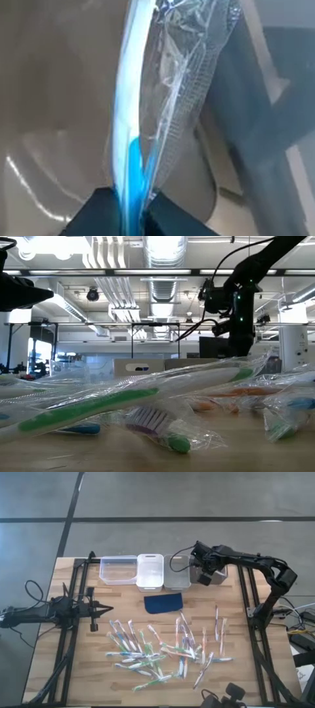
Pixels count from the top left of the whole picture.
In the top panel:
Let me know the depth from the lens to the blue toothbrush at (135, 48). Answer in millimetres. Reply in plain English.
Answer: Measured from the camera, the blue toothbrush at (135, 48) is 116 mm away.
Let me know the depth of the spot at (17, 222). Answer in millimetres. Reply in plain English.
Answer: Measured from the camera, the spot at (17, 222) is 172 mm away.
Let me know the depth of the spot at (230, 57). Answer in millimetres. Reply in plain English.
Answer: Measured from the camera, the spot at (230, 57) is 193 mm away.
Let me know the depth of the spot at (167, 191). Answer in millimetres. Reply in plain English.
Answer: Measured from the camera, the spot at (167, 191) is 207 mm away.
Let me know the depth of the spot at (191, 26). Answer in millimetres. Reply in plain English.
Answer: Measured from the camera, the spot at (191, 26) is 123 mm away.
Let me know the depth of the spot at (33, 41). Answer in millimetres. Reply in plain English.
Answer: Measured from the camera, the spot at (33, 41) is 160 mm away.
